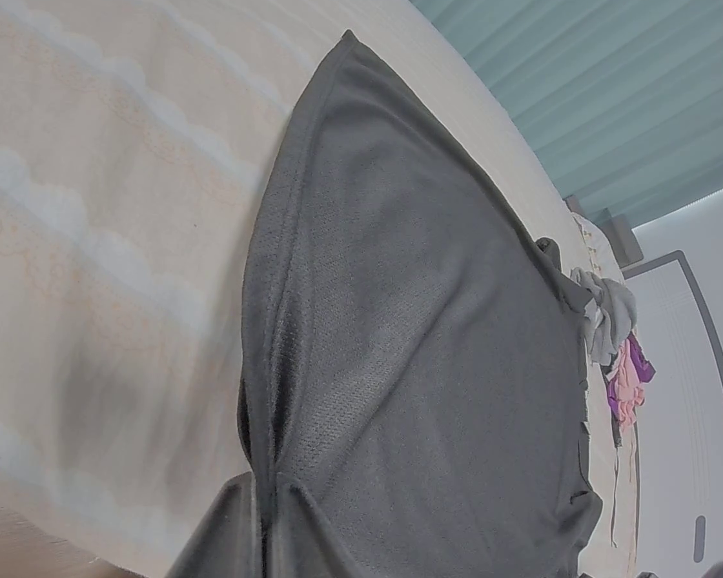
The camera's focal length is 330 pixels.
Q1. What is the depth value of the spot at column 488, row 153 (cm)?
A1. 56.7 centimeters.

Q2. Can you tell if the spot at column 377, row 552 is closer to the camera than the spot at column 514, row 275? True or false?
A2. True.

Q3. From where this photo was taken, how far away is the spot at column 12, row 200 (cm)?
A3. 7.1 centimeters.

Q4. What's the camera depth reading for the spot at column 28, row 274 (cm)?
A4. 7.1 centimeters.

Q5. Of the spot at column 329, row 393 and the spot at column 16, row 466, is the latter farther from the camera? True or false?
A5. False.

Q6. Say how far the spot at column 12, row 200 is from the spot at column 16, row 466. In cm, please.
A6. 8.9 centimeters.

